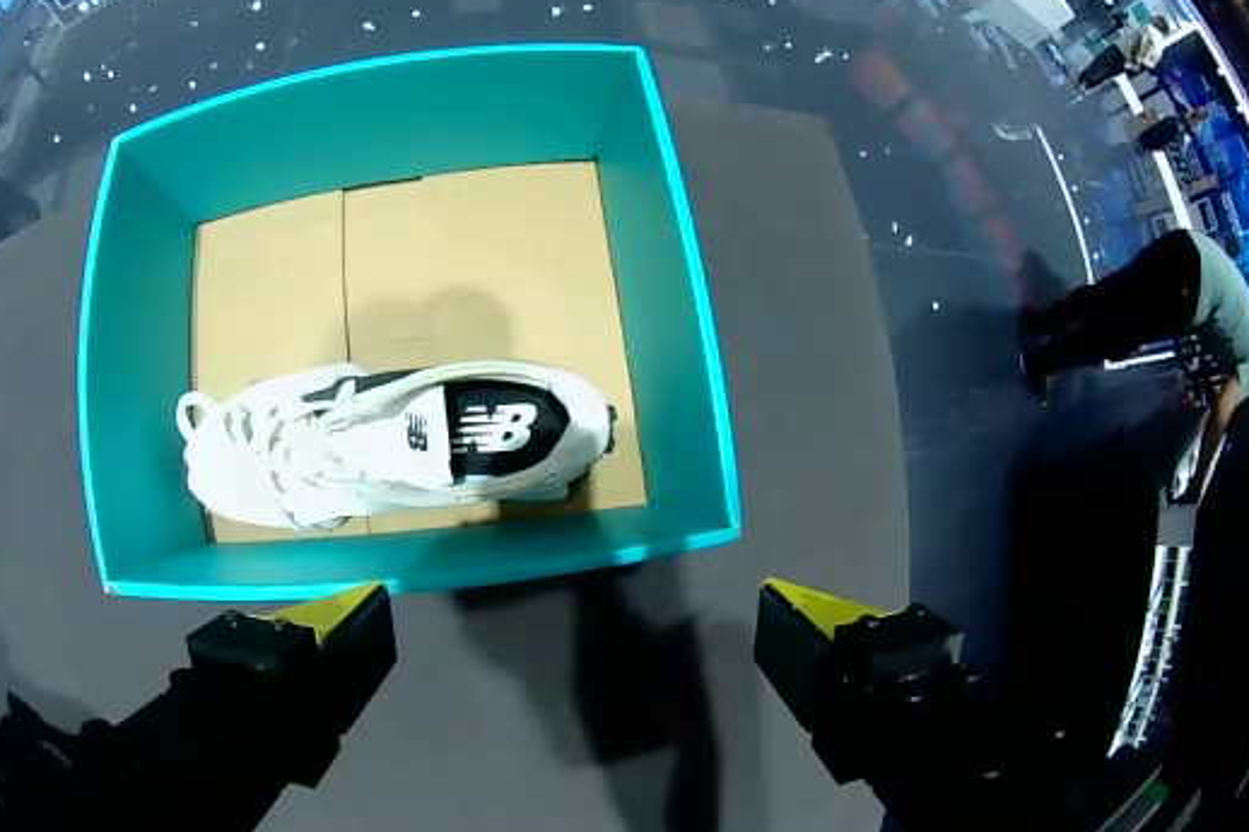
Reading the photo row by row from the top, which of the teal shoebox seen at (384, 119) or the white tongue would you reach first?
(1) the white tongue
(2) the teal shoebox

(2) the teal shoebox

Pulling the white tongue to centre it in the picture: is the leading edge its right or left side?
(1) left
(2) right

(2) right

